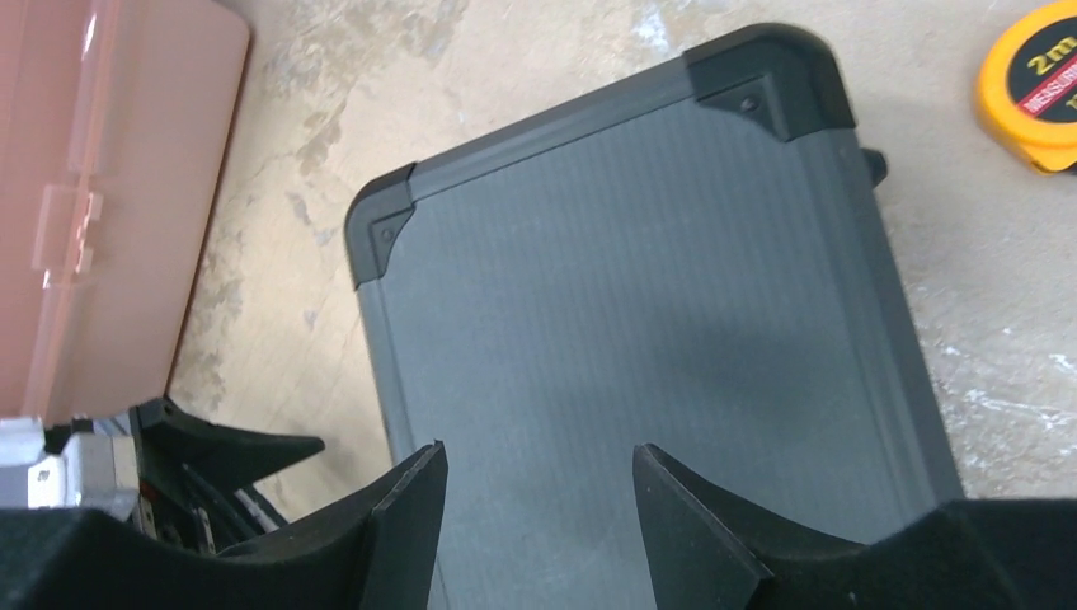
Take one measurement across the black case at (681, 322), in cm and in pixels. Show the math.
Actual size ≈ 20.7 cm
Edge pixels: (384, 408), (893, 261)
Size in the image = √((893 − 384)² + (408 − 261)²) = 530 px
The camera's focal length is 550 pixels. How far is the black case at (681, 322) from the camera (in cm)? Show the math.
Depth = focal length × actual size / size in the image = 550 × 20.7 / 530 = 21.5 cm
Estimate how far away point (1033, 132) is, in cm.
21.6
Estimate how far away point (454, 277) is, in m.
0.243
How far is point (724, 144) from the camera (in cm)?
19.4
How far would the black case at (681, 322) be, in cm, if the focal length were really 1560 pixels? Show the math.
Depth = focal length × actual size / size in the image = 1560 × 20.7 / 530 = 60.9 cm
